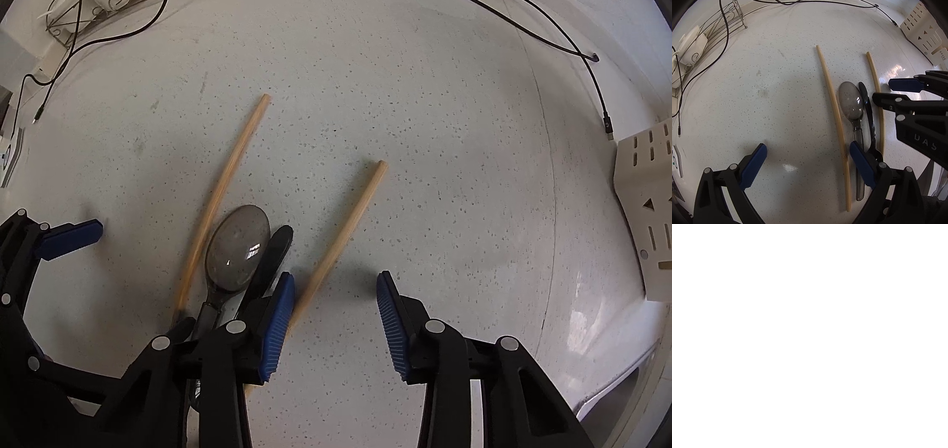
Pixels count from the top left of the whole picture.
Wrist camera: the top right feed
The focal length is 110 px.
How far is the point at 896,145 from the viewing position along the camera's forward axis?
0.117 m

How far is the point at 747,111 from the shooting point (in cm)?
12.1

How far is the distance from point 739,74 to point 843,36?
0.581 ft

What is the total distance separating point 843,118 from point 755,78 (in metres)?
0.127

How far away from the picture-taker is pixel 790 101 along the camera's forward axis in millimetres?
124

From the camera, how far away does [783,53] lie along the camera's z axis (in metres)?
0.135

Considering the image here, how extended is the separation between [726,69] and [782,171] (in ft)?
0.601

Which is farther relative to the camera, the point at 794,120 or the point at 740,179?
the point at 794,120

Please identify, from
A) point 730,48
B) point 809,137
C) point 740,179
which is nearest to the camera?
point 740,179

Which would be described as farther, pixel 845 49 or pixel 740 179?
pixel 845 49

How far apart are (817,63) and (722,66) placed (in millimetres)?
170

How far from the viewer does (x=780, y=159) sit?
0.113m

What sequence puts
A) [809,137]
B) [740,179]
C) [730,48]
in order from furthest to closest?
[730,48], [809,137], [740,179]

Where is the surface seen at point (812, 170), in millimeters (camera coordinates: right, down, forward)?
(3, 69, 112)

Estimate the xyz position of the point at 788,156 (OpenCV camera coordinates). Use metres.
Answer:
(-0.025, 0.051, 0.114)

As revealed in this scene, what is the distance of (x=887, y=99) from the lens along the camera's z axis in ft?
0.309

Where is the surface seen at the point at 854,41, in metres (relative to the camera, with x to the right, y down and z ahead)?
(0.076, -0.120, 0.142)

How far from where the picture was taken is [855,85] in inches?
5.05

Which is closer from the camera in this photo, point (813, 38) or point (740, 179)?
point (740, 179)

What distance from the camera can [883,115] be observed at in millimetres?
121

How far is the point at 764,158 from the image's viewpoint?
0.323ft

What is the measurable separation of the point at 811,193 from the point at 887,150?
11.8 centimetres
